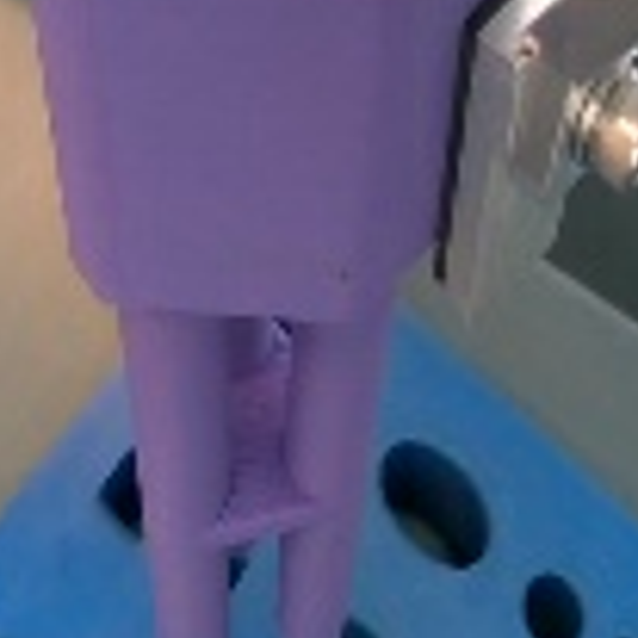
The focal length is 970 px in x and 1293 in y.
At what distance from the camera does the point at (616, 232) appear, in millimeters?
446 mm
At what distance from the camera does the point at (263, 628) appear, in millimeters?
337 mm
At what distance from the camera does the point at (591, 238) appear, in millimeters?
454 mm
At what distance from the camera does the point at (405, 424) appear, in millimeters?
374 mm
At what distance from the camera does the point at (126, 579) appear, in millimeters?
340 mm
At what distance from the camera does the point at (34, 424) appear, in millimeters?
413 mm
